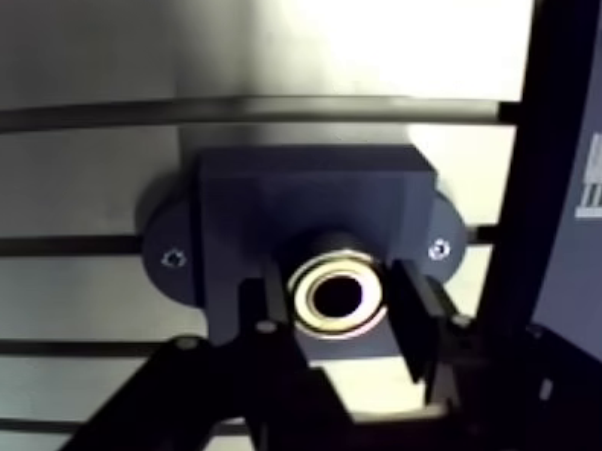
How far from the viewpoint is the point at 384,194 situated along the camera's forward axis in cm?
18.3

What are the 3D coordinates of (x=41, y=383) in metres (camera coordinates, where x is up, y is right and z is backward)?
(-0.071, -0.113, -0.234)

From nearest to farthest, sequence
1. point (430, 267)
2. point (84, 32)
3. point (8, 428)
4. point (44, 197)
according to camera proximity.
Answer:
point (84, 32)
point (44, 197)
point (430, 267)
point (8, 428)

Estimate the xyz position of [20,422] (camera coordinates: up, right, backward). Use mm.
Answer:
(-97, -134, -249)

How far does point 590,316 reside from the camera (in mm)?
247

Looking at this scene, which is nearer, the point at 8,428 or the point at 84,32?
the point at 84,32

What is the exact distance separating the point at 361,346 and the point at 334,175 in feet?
0.22

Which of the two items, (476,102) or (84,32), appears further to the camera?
(476,102)

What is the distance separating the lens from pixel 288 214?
18.1cm

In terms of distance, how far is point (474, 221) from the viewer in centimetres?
22.0

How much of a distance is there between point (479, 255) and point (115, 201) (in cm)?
14.2

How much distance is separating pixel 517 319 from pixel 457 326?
0.09m

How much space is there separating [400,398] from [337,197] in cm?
12.4

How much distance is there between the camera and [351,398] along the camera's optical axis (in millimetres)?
256

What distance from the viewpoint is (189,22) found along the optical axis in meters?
0.17

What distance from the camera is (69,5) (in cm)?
16.5

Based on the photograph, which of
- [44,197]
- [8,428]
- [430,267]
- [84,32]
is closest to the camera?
[84,32]

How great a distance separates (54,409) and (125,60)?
0.16 metres

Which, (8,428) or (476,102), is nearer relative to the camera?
(476,102)

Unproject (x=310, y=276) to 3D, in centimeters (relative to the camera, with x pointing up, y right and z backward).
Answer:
(-1.5, 0.3, -17.4)

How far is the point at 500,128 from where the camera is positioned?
0.668ft

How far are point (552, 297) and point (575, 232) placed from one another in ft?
0.11

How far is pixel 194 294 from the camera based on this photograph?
8.09 inches
